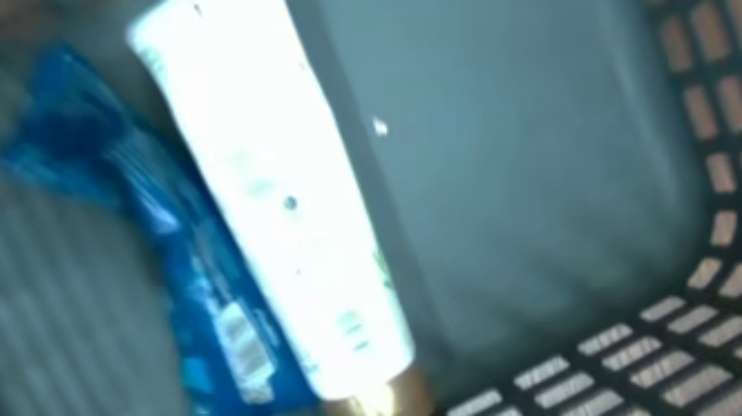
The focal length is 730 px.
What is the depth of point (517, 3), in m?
0.36
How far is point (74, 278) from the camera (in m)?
0.33
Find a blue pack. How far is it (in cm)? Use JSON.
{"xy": [86, 148], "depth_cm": 28.7}
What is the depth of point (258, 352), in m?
0.31
